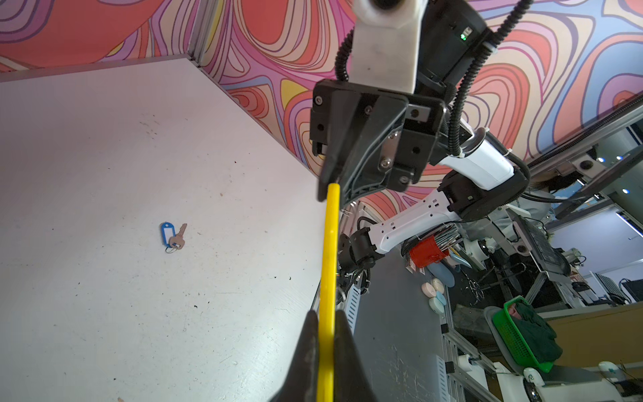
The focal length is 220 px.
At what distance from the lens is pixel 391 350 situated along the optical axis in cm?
61.2

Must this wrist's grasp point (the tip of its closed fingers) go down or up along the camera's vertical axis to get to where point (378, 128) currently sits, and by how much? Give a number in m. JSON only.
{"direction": "up", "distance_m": 0.091}

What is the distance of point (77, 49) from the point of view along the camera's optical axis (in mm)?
498

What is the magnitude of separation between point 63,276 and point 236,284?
0.246 m

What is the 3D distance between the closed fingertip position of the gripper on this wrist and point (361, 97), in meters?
0.136

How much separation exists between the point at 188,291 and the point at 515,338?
134.4 cm

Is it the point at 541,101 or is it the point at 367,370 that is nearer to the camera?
the point at 367,370

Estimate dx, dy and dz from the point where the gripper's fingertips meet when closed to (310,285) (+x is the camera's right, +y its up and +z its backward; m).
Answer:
(-0.032, -0.157, -0.471)

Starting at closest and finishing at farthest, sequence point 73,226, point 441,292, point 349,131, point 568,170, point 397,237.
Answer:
1. point 349,131
2. point 73,226
3. point 397,237
4. point 568,170
5. point 441,292

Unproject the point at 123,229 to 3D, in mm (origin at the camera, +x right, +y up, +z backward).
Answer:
(-349, -53, -392)

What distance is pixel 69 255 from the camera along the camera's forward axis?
336 mm

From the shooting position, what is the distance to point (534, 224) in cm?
68.1

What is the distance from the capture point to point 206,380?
356 millimetres

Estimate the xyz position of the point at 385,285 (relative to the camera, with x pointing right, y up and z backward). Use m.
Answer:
(0.205, -0.270, -0.740)

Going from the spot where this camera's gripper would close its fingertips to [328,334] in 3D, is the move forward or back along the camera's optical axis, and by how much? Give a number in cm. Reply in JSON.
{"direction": "back", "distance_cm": 1.7}

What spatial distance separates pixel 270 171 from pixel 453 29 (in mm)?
578

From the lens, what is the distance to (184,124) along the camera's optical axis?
58.8cm

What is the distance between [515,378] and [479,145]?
0.945 metres

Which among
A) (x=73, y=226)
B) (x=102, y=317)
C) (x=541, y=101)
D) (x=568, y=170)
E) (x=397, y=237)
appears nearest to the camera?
(x=102, y=317)

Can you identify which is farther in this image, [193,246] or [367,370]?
[367,370]

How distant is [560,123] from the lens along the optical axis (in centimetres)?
59.8

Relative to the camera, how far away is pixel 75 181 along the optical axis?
387mm

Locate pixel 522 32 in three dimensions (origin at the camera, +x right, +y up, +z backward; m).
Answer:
(0.469, 0.362, -0.528)

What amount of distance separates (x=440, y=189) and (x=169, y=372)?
56.3cm

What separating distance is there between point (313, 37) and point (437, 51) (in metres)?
0.577

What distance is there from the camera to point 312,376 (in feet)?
0.206

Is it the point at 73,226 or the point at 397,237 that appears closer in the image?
the point at 73,226
